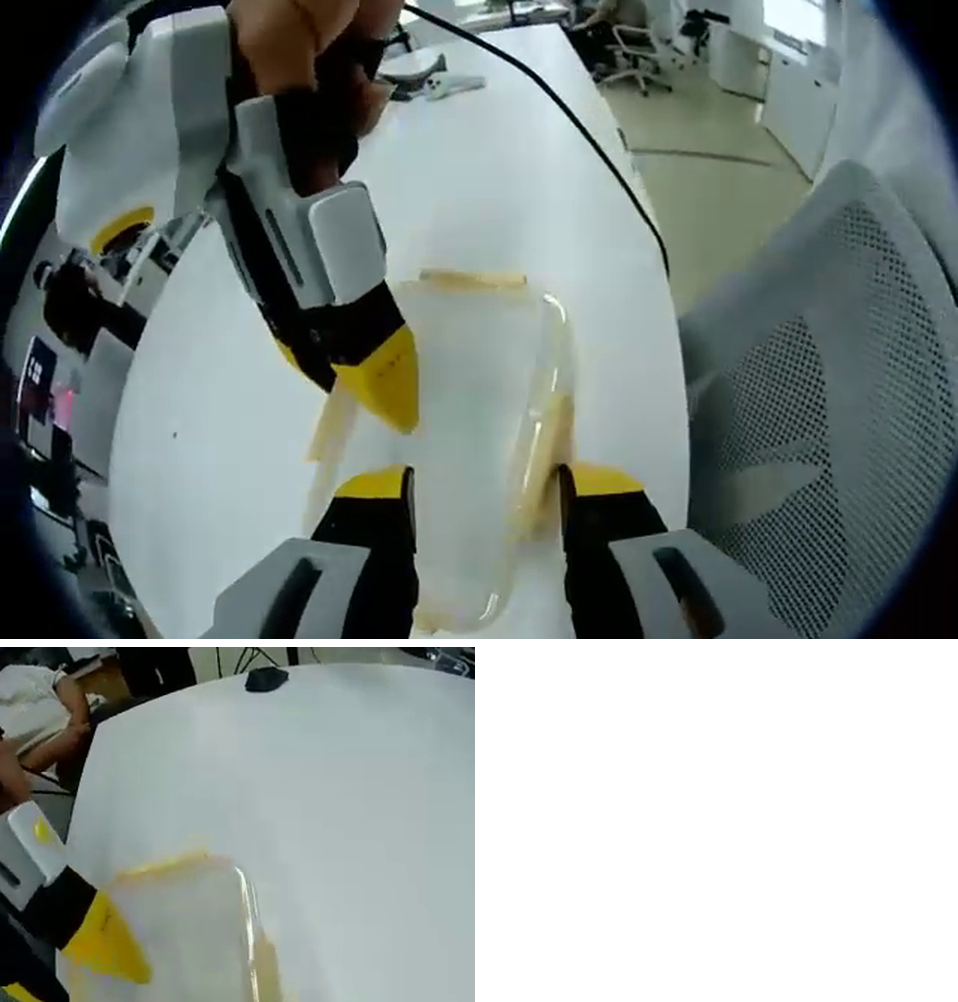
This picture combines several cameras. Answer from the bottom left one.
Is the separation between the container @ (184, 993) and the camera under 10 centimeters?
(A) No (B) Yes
A
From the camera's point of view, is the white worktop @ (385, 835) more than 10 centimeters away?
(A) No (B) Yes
B
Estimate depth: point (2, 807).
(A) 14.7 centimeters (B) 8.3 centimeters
B
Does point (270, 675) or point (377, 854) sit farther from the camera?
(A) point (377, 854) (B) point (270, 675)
B
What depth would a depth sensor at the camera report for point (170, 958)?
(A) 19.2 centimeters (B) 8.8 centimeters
A
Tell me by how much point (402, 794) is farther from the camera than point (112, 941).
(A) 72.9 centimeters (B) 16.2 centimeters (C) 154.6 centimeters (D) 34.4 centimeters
B
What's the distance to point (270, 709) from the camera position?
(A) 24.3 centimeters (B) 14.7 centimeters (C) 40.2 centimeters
C
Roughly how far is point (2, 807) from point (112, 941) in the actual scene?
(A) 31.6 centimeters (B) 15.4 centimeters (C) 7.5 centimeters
C
